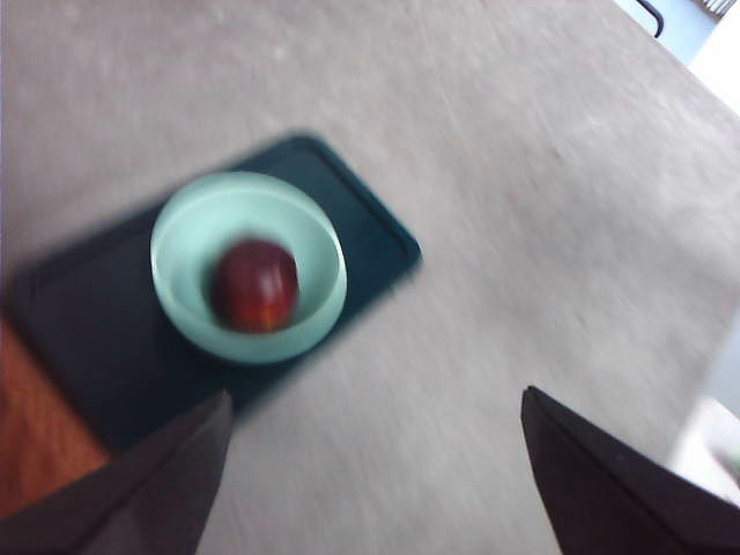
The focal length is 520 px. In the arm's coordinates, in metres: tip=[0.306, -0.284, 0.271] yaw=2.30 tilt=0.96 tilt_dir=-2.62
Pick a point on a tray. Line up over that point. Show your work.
Tray: pixel (86, 311)
Spot straight below the gripper: (270, 538)
Gap right in the image ~ -0.135 m
Gap up in the image ~ 0.128 m
Image right, in the arm's axes = (cos(yaw), sin(yaw)) = (cos(2.30), sin(2.30)) = (-0.666, 0.746)
Image up, in the arm's axes = (-sin(yaw), cos(yaw)) = (-0.746, -0.666)
Move = gap right * image right + gap up * image up = -0.135 * (-0.666, 0.746) + 0.128 * (-0.746, -0.666) = (-0.006, -0.186) m
Target = tip + move = (0.306, -0.284) + (-0.006, -0.186) = (0.300, -0.470) m
Distance to move = sqrt((-0.006)**2 + (-0.186)**2) = 0.186 m
Lined up to begin with (within 0.02 m)? 0.186 >= 0.02, so no
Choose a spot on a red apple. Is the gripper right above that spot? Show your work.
Red apple: pixel (256, 276)
Spot straight below the gripper: (270, 538)
Gap right in the image ~ -0.031 m
Gap up in the image ~ 0.142 m
Image right, in the arm's axes = (cos(yaw), sin(yaw)) = (cos(2.30), sin(2.30)) = (-0.666, 0.746)
Image up, in the arm's axes = (-sin(yaw), cos(yaw)) = (-0.746, -0.666)
Move = gap right * image right + gap up * image up = -0.031 * (-0.666, 0.746) + 0.142 * (-0.746, -0.666) = (-0.085, -0.118) m
Target = tip + move = (0.306, -0.284) + (-0.085, -0.118) = (0.221, -0.402) m
Distance to move = sqrt((-0.085)**2 + (-0.118)**2) = 0.145 m
Lined up (within 0.02 m)? 0.145 >= 0.02, so no
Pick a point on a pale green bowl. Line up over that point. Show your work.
Pale green bowl: pixel (222, 208)
Spot straight below the gripper: (270, 538)
Gap right in the image ~ -0.061 m
Gap up in the image ~ 0.202 m
Image right, in the arm's axes = (cos(yaw), sin(yaw)) = (cos(2.30), sin(2.30)) = (-0.666, 0.746)
Image up, in the arm's axes = (-sin(yaw), cos(yaw)) = (-0.746, -0.666)
Move = gap right * image right + gap up * image up = -0.061 * (-0.666, 0.746) + 0.202 * (-0.746, -0.666) = (-0.110, -0.180) m
Target = tip + move = (0.306, -0.284) + (-0.110, -0.180) = (0.196, -0.464) m
Distance to move = sqrt((-0.110)**2 + (-0.180)**2) = 0.211 m
Lined up to begin with (within 0.02 m)? 0.211 >= 0.02, so no
